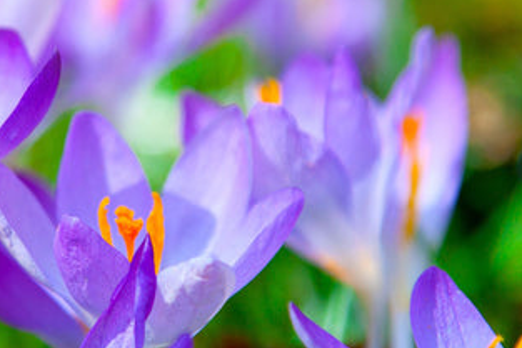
Based on the photo, the length of the yellow stamen at pixel [416, 170] is estimated at 1.0 inches.
The yellow stamen at pixel [416, 170] is at a depth of 14.7 inches.
